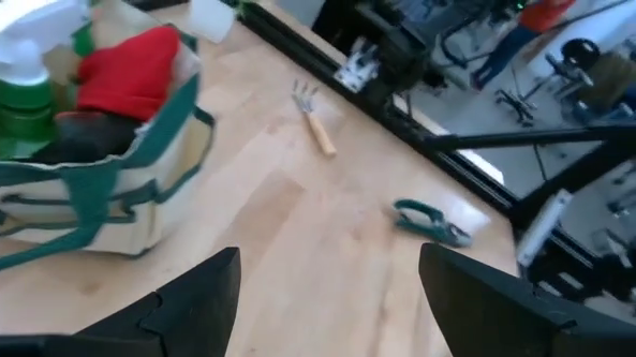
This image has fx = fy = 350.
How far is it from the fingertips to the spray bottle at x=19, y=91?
211 mm.
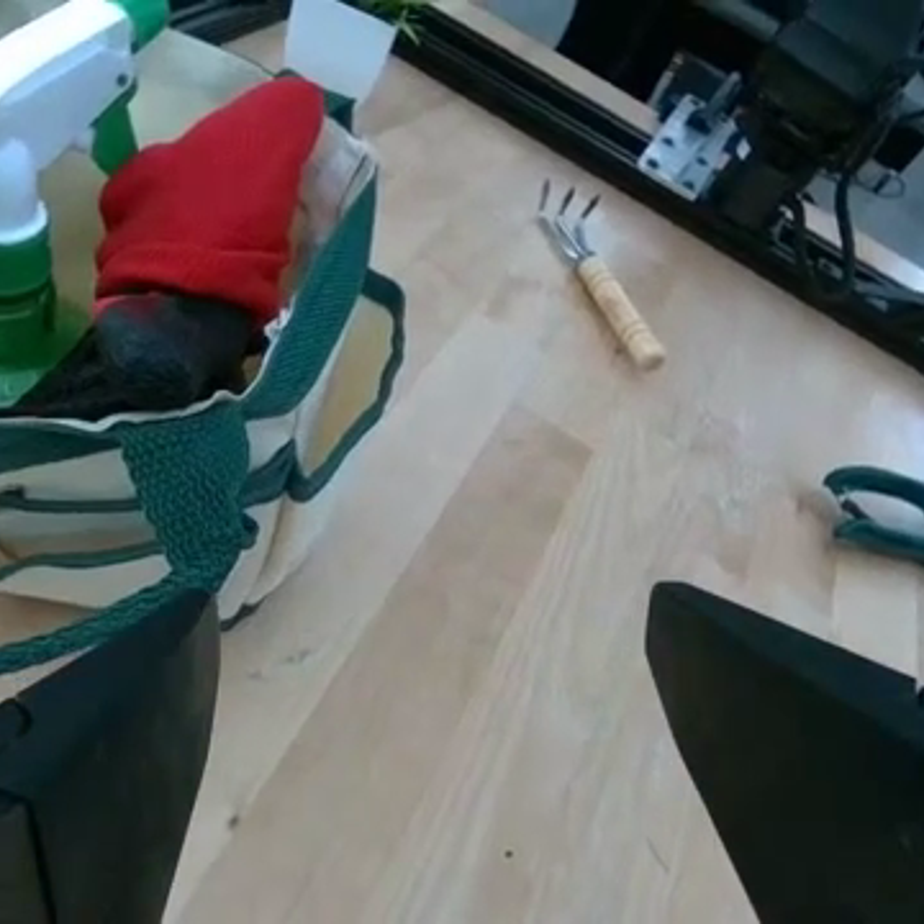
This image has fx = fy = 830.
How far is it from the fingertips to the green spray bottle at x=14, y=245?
164 mm.
